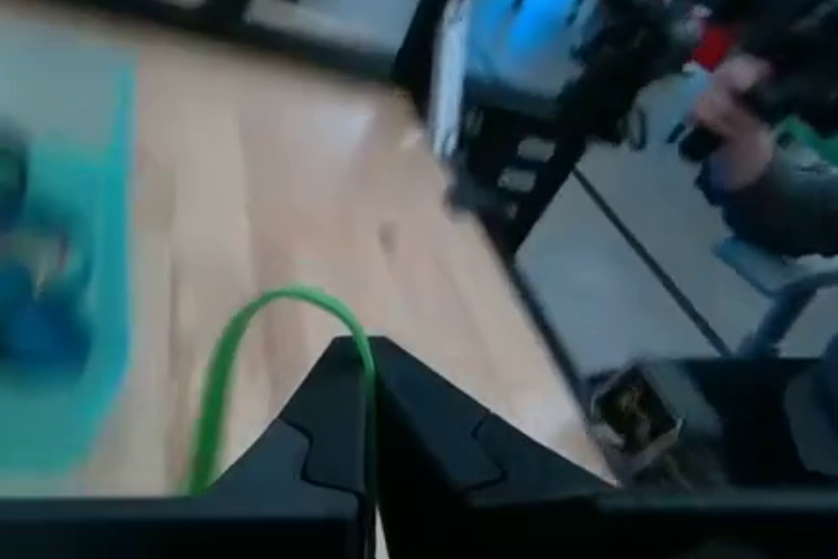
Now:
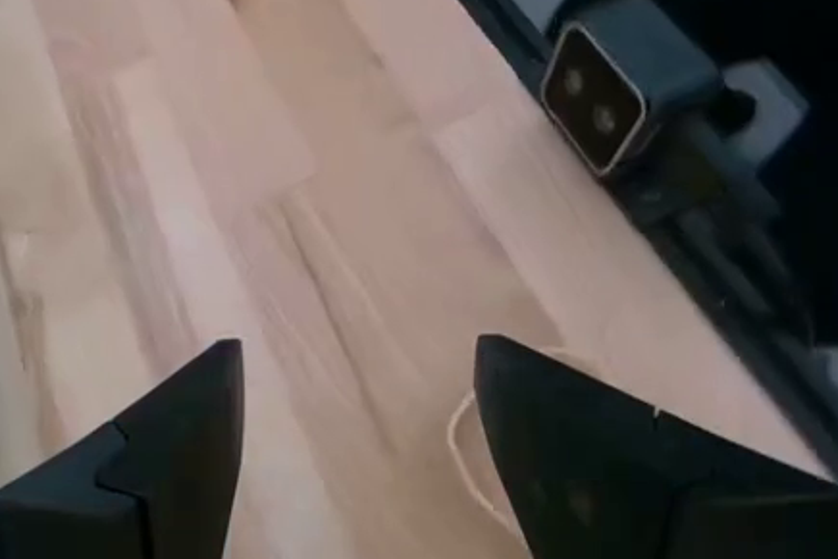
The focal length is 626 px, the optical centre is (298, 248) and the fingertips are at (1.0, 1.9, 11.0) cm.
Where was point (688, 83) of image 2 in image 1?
[706, 424]
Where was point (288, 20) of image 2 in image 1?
[421, 277]
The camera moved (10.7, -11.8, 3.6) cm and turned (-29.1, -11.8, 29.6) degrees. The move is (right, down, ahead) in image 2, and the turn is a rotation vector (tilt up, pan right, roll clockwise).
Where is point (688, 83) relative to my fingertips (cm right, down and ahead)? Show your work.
Match in image 1: (706, 424)
Lens distortion: small
With the camera's turn undone = (706, 424) rotated by (29.1, 11.8, -29.6) degrees = (920, -220)
Disparity in y = -220 - 83 = -303 px
Pixels from centre = -220 - 248 = -468 px
Depth = (focal length × move down - pixels from centre × move ahead) / disparity = (626 × (-11.8) - (-468) × 3.6) / (-303) = (-7386.8 - (-1684.8)) / (-303) = -5702 / (-303) = 18.8 cm
Right of the camera ≈ 11.9 cm
Down from the camera ≈ -5.0 cm
Offset = (right, down, depth) - fingertips = (11.9, -5.0, 18.8) - (1.0, 1.9, 11.0) = (10.9, -6.9, 7.8) cm
Between the fingers? no
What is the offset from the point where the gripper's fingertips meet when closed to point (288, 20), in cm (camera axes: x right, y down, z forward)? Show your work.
Match in image 1: (421, 277)
Lens distortion: small
With the camera's turn undone = (421, 277) rotated by (29.1, 11.8, -29.6) degrees = (493, -182)
Disparity in x = 493 - 288 = 205 px
Pixels from centre = 493 - 298 = 195 px
Depth = (focal length × move right - pixels from centre × move ahead) / disparity = (626 × 10.7 - 195 × 3.6) / 205 = (6698.2 - 702) / 205 = 5996.2 / 205 = 29.2 cm
Right of the camera = (x - centre x) × depth / focal length = (288 - 298) × 29.2 / 626 = -0.5 cm
Down from the camera = (y - centre y) × depth / focal length = (20 - 248) × 29.2 / 626 = -10.6 cm
Offset = (right, down, depth) - fingertips = (-0.5, -10.6, 29.2) - (1.0, 1.9, 11.0) = (-1.5, -12.5, 18.2) cm
Between the fingers? no
